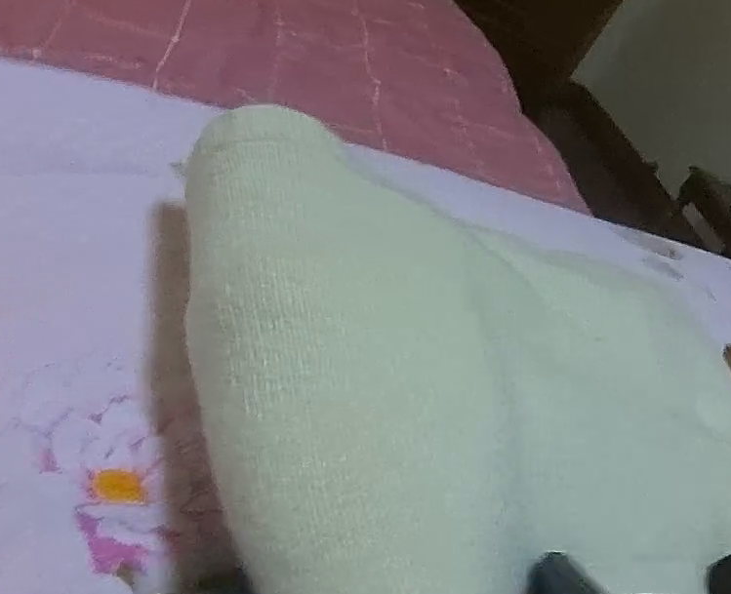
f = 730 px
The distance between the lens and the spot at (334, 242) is 0.149 m.
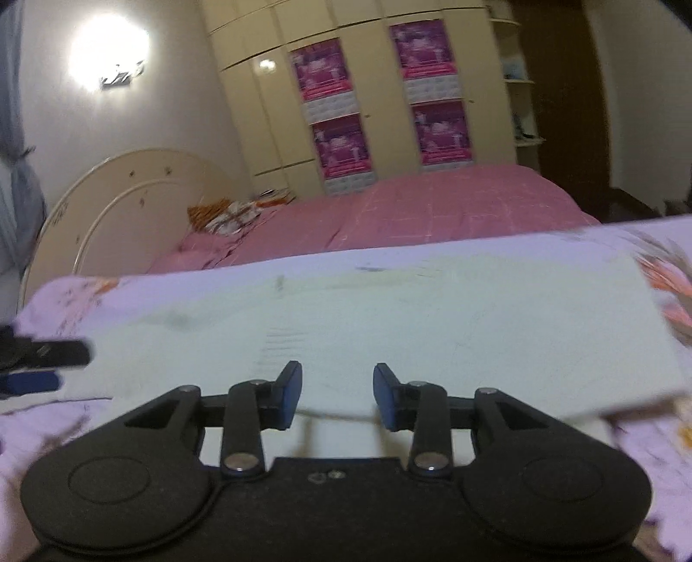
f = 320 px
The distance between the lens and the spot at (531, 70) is 1.828 m.
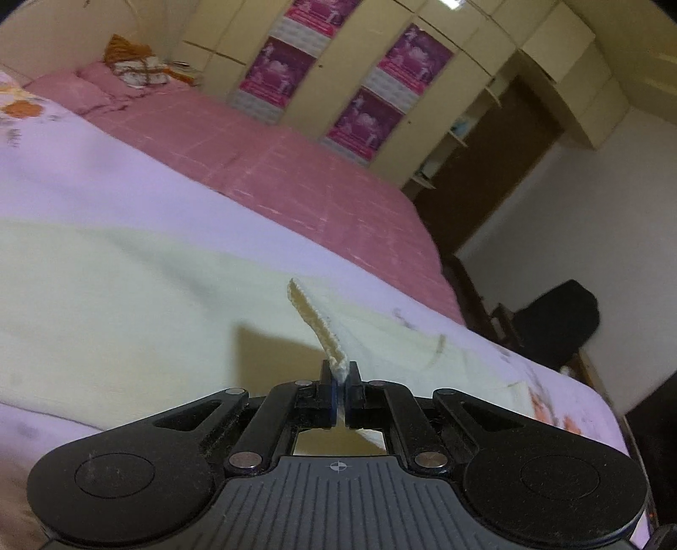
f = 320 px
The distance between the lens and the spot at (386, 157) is 2.198 m.
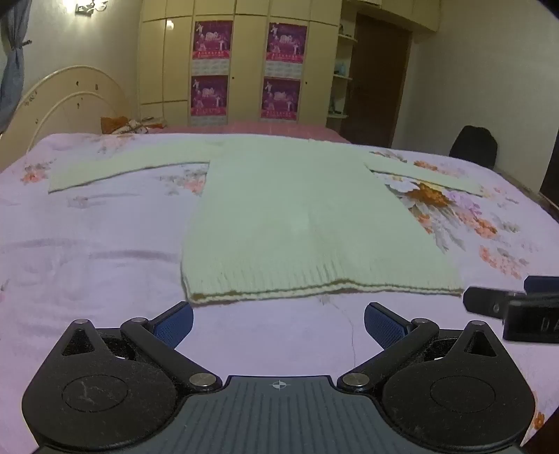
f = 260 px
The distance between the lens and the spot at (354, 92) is 2.873 m.
